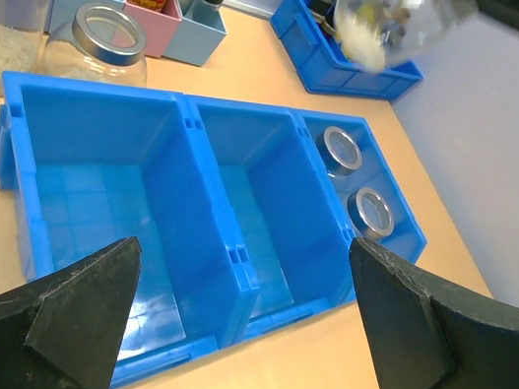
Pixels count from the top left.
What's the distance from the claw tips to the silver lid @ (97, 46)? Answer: Approx. 29.8cm
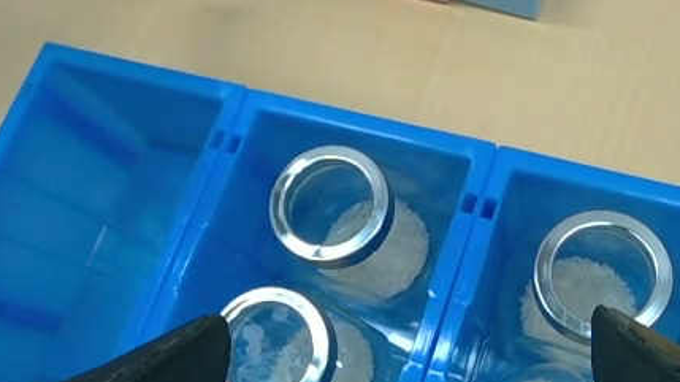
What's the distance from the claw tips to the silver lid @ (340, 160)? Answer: Approx. 21.2cm
